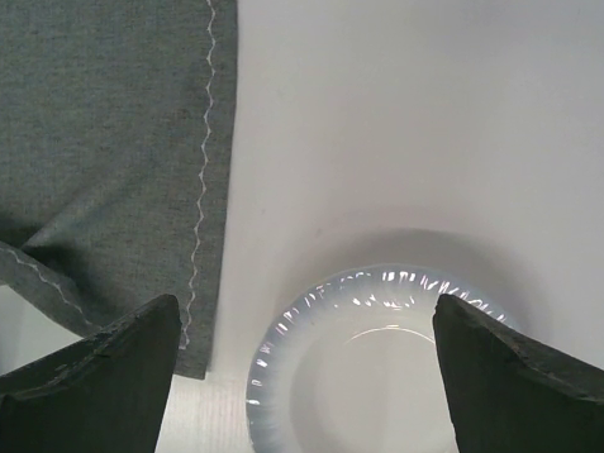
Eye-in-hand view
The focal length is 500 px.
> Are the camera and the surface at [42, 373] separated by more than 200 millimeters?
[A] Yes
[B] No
B
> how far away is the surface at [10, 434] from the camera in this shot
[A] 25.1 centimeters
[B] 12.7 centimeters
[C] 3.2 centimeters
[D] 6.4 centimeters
D
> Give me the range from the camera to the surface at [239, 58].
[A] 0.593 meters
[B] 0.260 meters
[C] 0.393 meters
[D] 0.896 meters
C
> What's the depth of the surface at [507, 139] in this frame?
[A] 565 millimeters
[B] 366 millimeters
B
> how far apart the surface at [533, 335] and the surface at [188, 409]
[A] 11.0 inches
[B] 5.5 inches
A
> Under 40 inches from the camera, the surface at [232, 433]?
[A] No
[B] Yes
B
